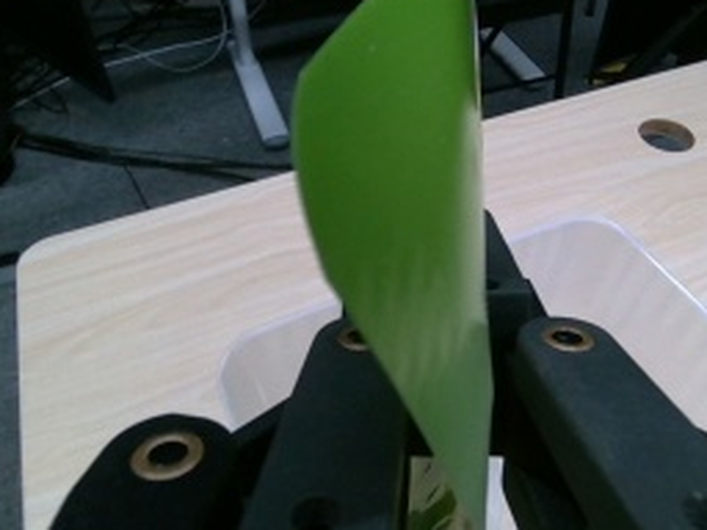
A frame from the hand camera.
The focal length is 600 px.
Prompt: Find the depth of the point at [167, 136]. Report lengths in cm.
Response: roughly 153.4 cm

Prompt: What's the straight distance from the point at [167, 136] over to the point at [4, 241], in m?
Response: roughly 0.446 m

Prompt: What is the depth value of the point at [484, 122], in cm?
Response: roughly 54.5 cm

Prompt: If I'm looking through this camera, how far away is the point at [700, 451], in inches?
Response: roughly 2.2 in

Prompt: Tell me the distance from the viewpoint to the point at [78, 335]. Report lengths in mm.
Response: roughly 409 mm

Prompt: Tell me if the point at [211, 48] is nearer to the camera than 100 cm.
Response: no

